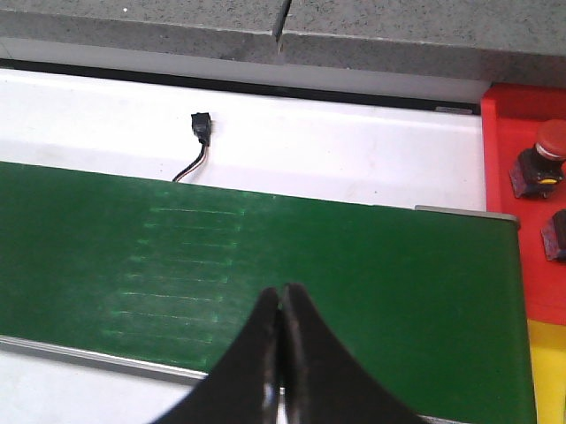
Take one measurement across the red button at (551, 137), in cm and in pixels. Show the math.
Physical size ~ 3.0 cm
Edge pixels: (551, 120), (551, 154)
Size in the image = 154 - 120 = 34 px
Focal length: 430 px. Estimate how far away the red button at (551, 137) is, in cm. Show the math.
Distance = focal length * physical size / size in the image = 430 * 3.0 / 34 = 37.9 cm
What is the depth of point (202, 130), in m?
0.484
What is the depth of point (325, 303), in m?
0.313
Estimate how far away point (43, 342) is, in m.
0.312
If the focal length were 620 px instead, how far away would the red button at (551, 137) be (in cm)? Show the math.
Distance = focal length * physical size / size in the image = 620 * 3.0 / 34 = 54.7 cm
